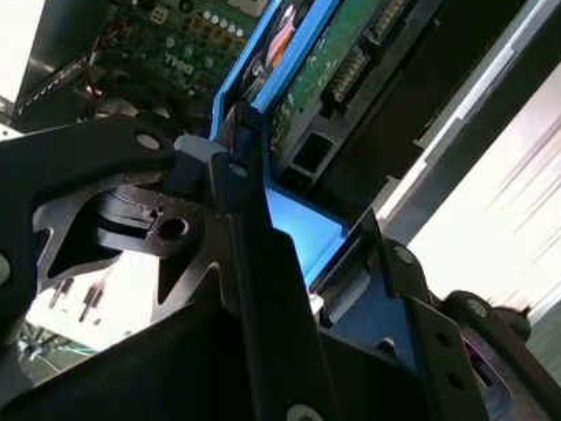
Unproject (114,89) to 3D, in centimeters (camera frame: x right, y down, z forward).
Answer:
(-12.4, -9.0, 39.8)

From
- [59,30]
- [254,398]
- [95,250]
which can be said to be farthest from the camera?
[59,30]

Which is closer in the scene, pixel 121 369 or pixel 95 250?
pixel 121 369

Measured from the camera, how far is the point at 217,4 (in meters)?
0.426

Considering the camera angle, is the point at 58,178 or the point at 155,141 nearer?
the point at 58,178

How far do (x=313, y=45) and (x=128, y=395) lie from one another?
0.114 metres

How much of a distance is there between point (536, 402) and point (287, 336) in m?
0.056

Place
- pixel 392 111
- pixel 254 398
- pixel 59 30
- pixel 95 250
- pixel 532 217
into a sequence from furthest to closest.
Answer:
pixel 532 217 > pixel 59 30 > pixel 392 111 > pixel 95 250 > pixel 254 398

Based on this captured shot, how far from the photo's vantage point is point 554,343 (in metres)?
1.694

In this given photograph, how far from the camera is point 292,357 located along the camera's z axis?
77 mm

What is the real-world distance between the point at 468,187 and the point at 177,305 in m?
0.464

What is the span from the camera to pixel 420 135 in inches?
5.23

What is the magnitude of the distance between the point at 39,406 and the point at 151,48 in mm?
424

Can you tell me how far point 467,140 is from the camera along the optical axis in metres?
0.310

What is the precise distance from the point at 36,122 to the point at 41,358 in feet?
4.054

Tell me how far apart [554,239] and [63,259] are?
543 mm

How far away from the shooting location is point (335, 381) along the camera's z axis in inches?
3.31

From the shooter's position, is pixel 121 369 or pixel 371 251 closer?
pixel 121 369

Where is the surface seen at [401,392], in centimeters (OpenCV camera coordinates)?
(1.9, 2.9, 8.9)

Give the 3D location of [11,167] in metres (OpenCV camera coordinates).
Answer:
(-0.043, -0.007, 0.084)

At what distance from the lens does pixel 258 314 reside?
3.16 inches

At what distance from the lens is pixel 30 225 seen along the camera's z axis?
7.7cm

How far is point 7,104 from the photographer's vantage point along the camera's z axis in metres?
0.327
